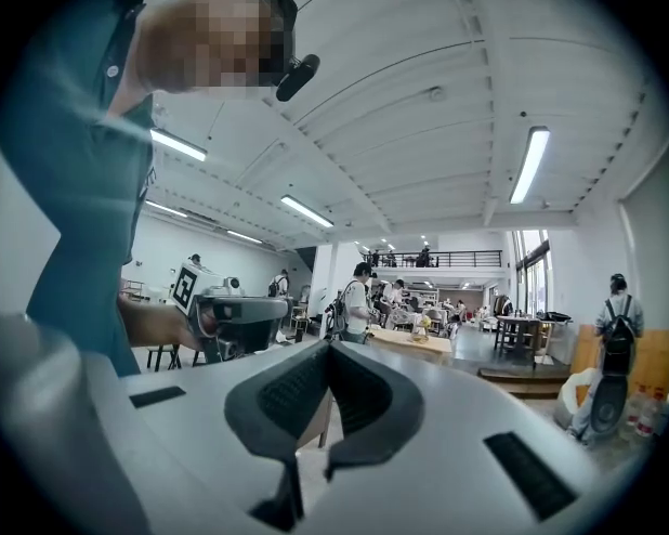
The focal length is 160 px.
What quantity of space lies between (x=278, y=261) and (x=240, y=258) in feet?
4.43

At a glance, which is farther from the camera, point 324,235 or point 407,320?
point 324,235

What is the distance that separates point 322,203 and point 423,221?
2072mm

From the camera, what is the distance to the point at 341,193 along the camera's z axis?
2566 millimetres

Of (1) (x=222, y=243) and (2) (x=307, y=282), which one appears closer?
(1) (x=222, y=243)

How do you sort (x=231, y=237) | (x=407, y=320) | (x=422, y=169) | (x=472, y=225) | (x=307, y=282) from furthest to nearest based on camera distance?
(x=307, y=282)
(x=231, y=237)
(x=407, y=320)
(x=472, y=225)
(x=422, y=169)

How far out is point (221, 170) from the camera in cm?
209.1

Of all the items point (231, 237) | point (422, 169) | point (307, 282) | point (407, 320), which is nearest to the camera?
point (422, 169)

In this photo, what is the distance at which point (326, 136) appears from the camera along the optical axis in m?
1.49

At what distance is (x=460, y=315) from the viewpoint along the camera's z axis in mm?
4490

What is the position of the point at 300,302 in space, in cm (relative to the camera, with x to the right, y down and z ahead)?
(-110.5, 114.7, 518.2)

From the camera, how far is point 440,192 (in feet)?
6.80

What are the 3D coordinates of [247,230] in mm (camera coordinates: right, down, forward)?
(-2711, -1155, 4648)

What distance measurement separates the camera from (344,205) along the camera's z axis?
294.0 cm

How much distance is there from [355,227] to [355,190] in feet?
5.60

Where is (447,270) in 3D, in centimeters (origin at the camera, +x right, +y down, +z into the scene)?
(407.3, 11.6, 521.9)

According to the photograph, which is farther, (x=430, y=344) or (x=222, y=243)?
(x=222, y=243)

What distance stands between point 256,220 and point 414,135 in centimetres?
416.6

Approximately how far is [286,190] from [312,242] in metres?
2.24

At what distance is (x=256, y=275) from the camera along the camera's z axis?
17.317 ft

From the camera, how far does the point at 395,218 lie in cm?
313.5

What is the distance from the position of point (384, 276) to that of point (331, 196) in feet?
14.54

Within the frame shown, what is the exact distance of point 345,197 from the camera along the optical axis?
2.68 metres
